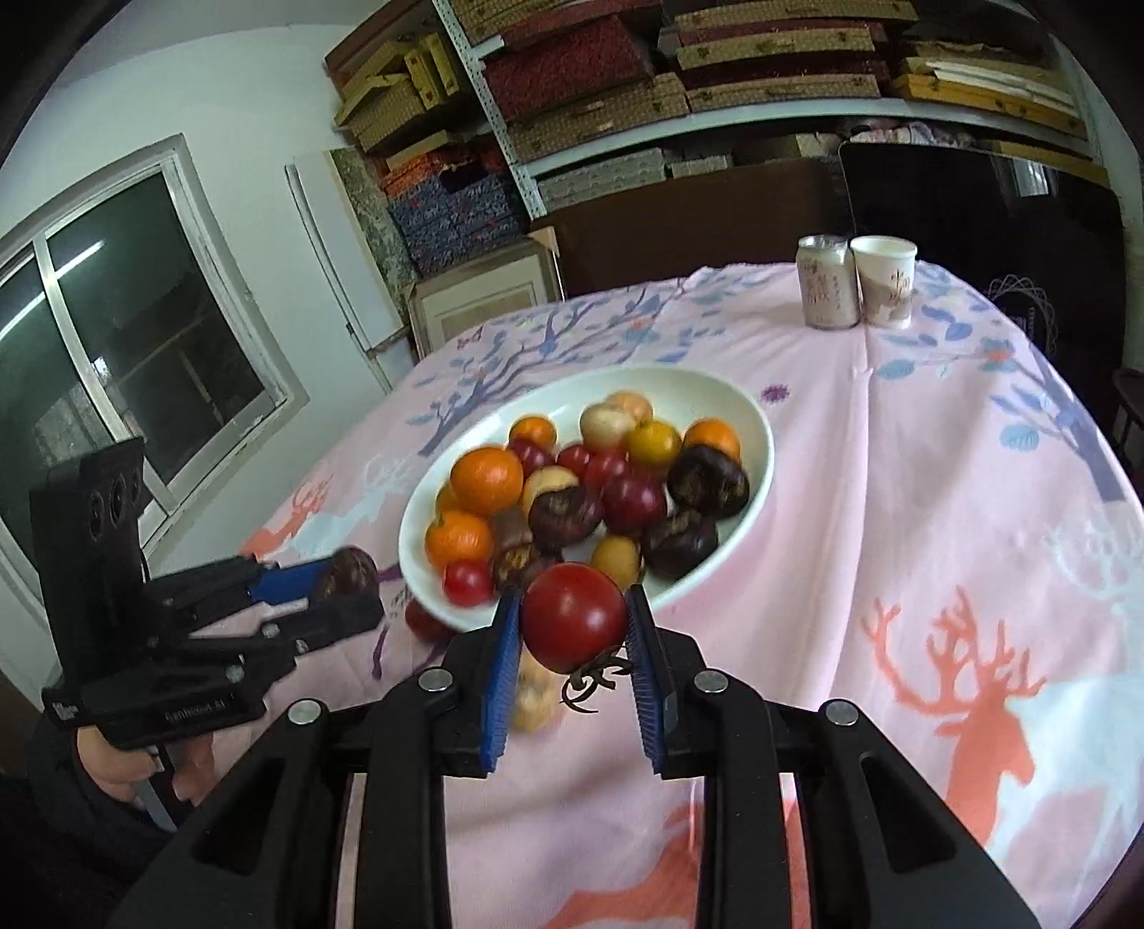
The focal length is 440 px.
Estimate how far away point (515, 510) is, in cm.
31.1
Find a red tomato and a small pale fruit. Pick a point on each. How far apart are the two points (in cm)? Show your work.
Red tomato: at (575, 615), depth ≈ 10.5 cm
Small pale fruit: at (535, 697), depth ≈ 17.3 cm
Difference across the image ≈ 6.1 cm
Depth difference = 17.3 - 10.5 = 6.8 cm
Distance = √(difference across the image² + depth difference²) = √(6.1² + 6.8²) = 9.1 cm
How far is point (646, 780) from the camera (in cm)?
15.2
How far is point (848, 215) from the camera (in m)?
0.81
